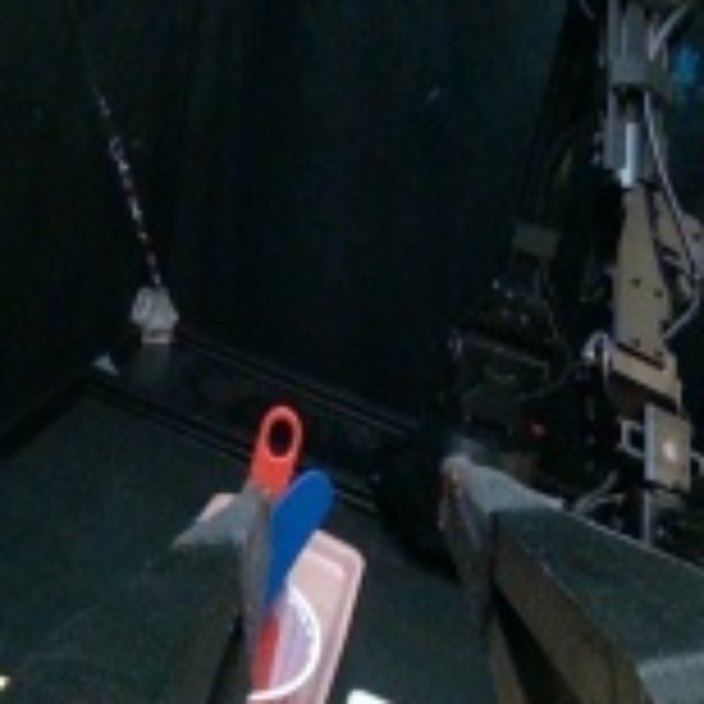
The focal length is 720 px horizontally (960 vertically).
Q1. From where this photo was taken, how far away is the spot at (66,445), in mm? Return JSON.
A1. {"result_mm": 616}

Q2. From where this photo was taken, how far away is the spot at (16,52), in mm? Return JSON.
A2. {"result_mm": 537}

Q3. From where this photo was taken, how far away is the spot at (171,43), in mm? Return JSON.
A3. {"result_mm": 759}

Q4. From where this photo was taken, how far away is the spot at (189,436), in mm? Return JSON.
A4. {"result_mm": 689}

